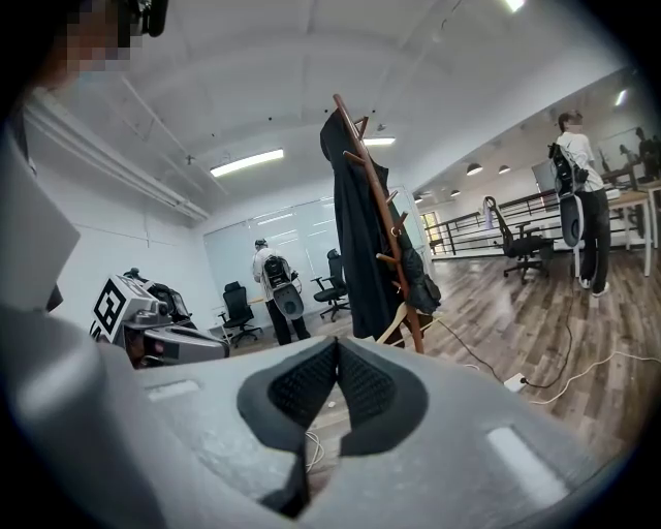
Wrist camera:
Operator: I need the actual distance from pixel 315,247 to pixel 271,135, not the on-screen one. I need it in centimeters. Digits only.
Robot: 250.6
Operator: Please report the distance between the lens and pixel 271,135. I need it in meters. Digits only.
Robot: 2.458
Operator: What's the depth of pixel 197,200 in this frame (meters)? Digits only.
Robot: 2.838
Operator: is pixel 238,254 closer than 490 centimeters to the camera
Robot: Yes.
